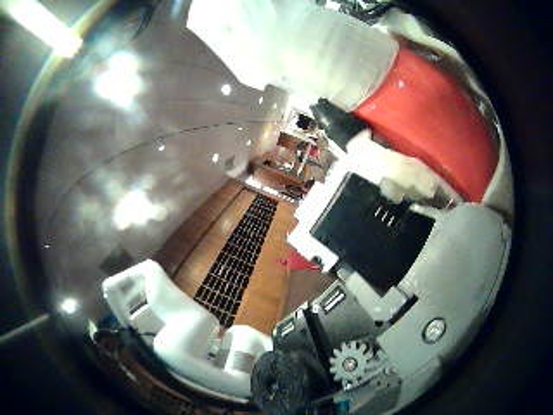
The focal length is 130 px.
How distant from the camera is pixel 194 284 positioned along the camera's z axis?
6.464ft

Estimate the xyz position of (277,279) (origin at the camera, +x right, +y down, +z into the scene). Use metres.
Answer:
(0.045, 1.626, 2.644)

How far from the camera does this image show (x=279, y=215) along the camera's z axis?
424.8 cm

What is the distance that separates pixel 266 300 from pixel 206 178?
10.666 ft

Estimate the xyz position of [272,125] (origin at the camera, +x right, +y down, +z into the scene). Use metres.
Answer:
(-0.142, -3.627, 5.488)

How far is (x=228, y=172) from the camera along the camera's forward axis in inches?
169.70

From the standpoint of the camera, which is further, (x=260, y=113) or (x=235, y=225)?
(x=260, y=113)

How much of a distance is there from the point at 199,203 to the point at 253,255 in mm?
2052

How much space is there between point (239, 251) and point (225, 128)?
3.145 m

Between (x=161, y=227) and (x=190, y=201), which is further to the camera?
(x=190, y=201)

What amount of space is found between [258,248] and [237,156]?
314.4 centimetres

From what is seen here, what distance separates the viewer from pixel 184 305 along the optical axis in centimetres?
18.5

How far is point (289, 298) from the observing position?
7.059 feet

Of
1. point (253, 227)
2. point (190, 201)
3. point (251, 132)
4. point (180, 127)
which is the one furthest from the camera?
point (251, 132)

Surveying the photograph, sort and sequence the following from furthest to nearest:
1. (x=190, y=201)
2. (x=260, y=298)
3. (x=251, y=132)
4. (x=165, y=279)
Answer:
(x=251, y=132)
(x=190, y=201)
(x=260, y=298)
(x=165, y=279)

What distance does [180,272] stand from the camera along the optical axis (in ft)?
6.650

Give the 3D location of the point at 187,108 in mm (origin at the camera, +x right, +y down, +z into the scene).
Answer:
(-1542, -1698, 1696)

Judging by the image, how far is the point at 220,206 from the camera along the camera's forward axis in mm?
3686

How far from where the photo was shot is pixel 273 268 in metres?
2.817

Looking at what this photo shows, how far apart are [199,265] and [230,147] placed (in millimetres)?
3293

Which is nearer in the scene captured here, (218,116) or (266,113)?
(218,116)

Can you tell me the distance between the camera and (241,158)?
4.681m

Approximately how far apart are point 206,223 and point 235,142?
2.613 meters
